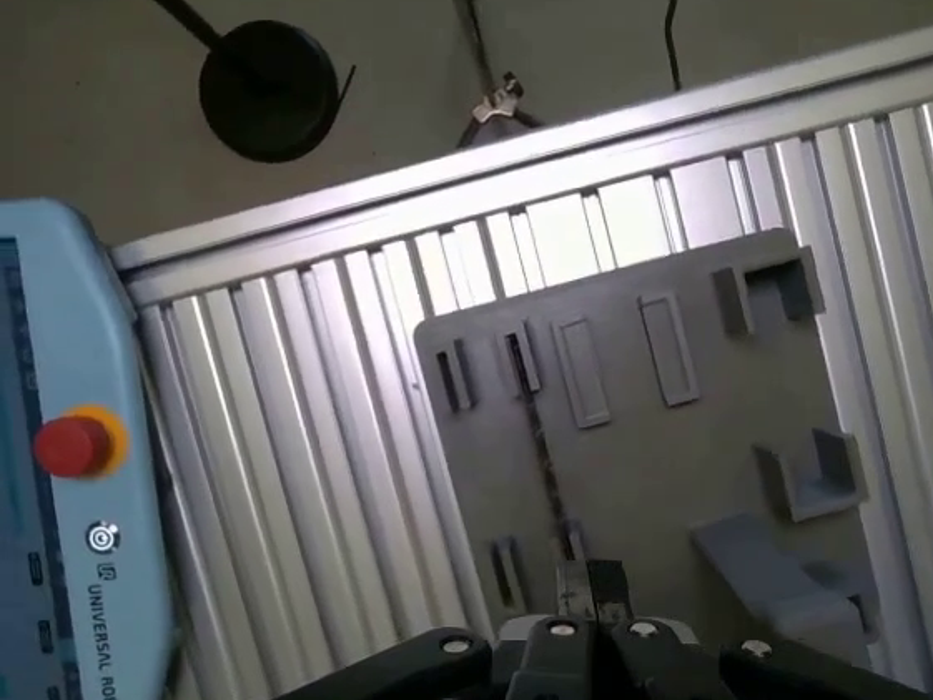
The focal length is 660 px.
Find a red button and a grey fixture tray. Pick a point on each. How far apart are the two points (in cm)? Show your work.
Red button: at (72, 444), depth ≈ 31.0 cm
Grey fixture tray: at (667, 381), depth ≈ 34.0 cm
Gap in the image plane ≈ 29.0 cm
Depth gap = 34.0 - 31.0 = 3.0 cm
Straight-line distance = √(gap in the image plane² + depth gap²) = √(29.0² + 3.0²) = 29.2 cm
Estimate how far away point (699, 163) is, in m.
0.345
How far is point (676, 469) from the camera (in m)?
0.348
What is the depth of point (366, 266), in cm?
35.2
